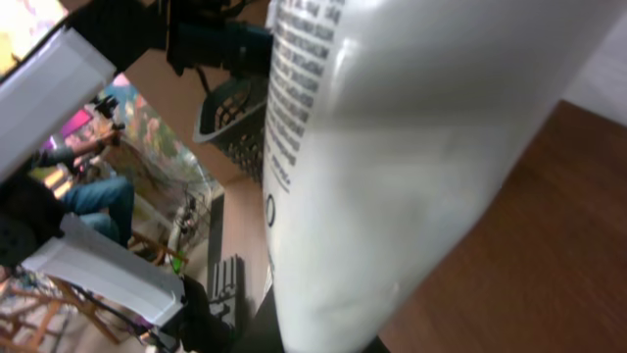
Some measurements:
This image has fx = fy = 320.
Please tell me the depth of the surface at (548, 323) as seen from the camera. [centimeters] Number only. 38.6
Using depth, how far is the surface at (197, 197) from the surface at (490, 319) (centimeters)? Number only. 253.7
Give the depth of the surface at (197, 197) relative to the camera. [centimeters] Number only. 266.0
Depth ordering question: the surface at (123, 144) in front of the surface at (612, 234) relative to the camera? Answer yes or no. no
Say how far the surface at (548, 323) is from the surface at (59, 267). [centimeters] Number only. 59.4
what is distance of the surface at (490, 319) to the camera
[centimeters] Number only. 41.8
closer one? the surface at (621, 175) / the surface at (59, 267) surface at (59, 267)
Distance between the surface at (621, 175) and the surface at (123, 144) please
[centimeters] Number only. 252.5
